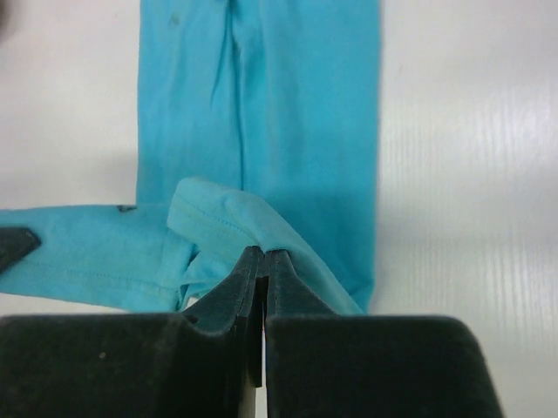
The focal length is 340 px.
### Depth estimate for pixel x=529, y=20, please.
Approximately 193 millimetres.

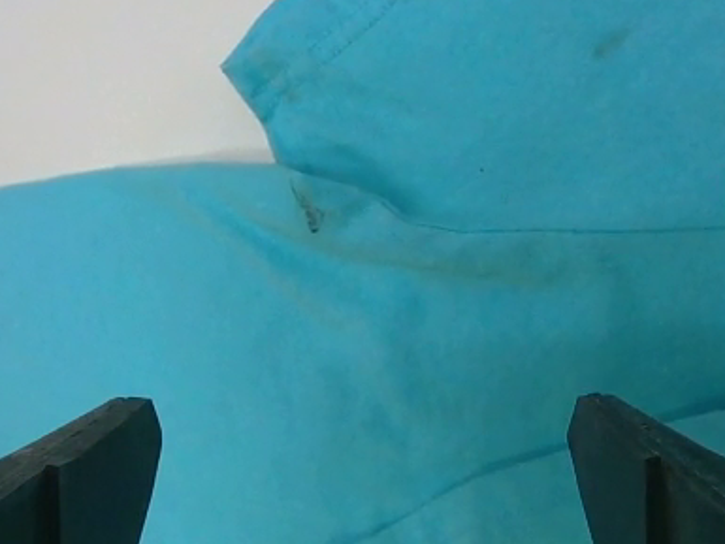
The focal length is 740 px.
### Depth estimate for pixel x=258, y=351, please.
Approximately 252 millimetres.

